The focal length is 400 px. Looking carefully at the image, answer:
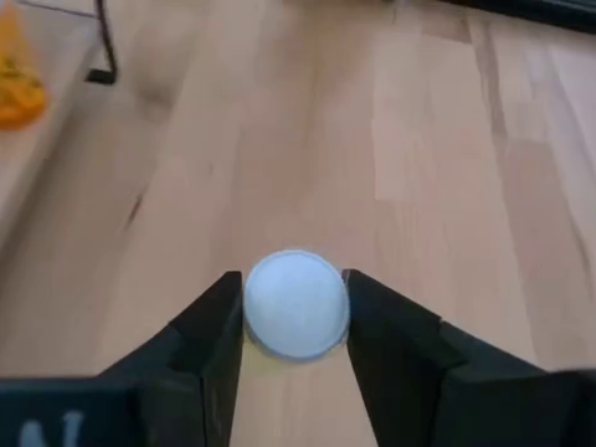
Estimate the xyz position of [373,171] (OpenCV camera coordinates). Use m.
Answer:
(0.050, -0.035, 0.279)

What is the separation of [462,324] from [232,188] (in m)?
0.157

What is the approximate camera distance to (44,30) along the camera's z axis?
0.224 m

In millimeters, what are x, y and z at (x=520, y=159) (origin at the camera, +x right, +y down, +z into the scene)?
(166, -48, 314)

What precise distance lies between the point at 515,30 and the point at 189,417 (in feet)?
1.538

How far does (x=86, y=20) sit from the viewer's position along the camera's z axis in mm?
234

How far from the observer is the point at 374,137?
29.5 centimetres

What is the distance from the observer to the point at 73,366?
182 millimetres

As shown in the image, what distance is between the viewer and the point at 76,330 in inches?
7.48

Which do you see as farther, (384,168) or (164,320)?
(384,168)

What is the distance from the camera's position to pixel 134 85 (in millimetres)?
273

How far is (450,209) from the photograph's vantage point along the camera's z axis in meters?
0.277

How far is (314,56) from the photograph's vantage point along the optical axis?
0.326m

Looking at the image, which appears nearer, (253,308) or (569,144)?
(253,308)

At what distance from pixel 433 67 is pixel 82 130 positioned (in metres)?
0.283

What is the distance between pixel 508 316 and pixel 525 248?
5.2 centimetres

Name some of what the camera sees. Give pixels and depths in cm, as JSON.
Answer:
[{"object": "small white-capped bottle", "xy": [296, 304], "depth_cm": 9.3}]

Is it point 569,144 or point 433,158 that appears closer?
point 433,158
